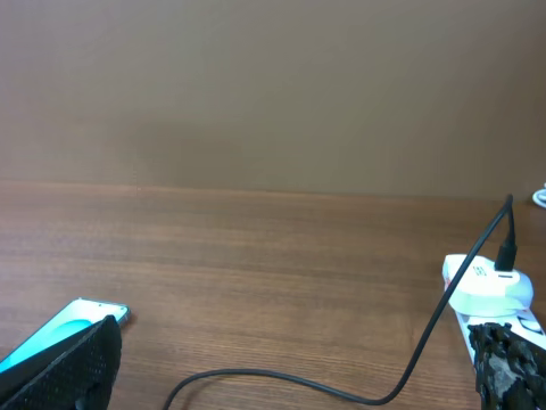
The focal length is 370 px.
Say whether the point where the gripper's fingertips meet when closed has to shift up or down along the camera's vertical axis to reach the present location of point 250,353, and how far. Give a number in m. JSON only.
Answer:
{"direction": "down", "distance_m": 0.096}

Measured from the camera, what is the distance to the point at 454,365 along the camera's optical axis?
30.2cm

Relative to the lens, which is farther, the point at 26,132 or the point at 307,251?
the point at 26,132

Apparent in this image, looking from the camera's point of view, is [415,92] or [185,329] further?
[415,92]

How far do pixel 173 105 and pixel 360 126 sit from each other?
0.31 meters

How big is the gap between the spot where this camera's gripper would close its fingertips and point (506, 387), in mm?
49

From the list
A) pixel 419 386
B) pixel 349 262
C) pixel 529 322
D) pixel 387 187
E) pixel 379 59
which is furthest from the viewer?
pixel 387 187

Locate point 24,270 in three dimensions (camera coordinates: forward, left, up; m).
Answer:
(0.461, 0.297, -0.078)

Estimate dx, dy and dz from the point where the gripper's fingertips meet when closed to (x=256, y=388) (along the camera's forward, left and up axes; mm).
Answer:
(199, 19, -111)

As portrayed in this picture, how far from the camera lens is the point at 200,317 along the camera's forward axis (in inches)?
14.66

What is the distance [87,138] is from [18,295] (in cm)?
34.3

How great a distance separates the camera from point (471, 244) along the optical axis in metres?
0.47

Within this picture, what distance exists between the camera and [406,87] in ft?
1.77

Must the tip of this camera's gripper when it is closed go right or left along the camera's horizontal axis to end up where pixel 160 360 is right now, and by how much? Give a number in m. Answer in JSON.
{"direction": "left", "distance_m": 0.103}

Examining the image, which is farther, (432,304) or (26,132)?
(26,132)

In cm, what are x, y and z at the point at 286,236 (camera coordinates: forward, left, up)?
(50.8, -1.9, -4.3)

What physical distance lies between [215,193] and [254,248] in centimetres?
20.0

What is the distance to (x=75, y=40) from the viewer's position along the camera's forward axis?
0.60 metres

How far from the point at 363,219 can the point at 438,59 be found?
0.838ft

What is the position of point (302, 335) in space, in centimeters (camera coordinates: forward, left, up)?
(34.3, -2.8, -12.1)

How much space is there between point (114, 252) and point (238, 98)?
29.4cm

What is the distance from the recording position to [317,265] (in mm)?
442

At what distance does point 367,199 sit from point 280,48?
0.28 metres

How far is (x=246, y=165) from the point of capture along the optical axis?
64.2 cm

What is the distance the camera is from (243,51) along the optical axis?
562mm

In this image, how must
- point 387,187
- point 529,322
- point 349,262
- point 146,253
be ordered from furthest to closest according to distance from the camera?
point 387,187 > point 146,253 > point 349,262 > point 529,322

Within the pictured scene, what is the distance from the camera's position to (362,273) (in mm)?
424
